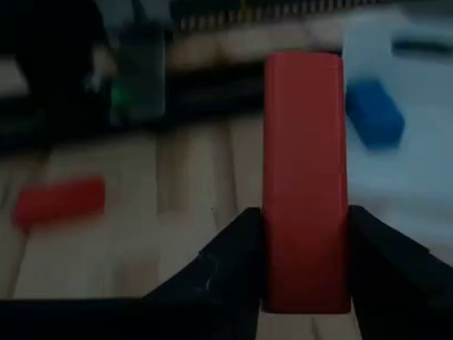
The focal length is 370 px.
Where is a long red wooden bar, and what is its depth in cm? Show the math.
Pixel: (302, 177)
Edges: (301, 53), (307, 314)
Size in pixels = √((307 − 301)² + (314 − 53)²) = 261 px
Real size ≈ 7.1 cm
Distance from the camera = focal length × real size ÷ size in pixels = 370 × 7.1 ÷ 261 = 10.1 cm
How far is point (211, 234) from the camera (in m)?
0.259
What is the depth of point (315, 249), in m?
0.091
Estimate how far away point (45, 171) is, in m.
0.310
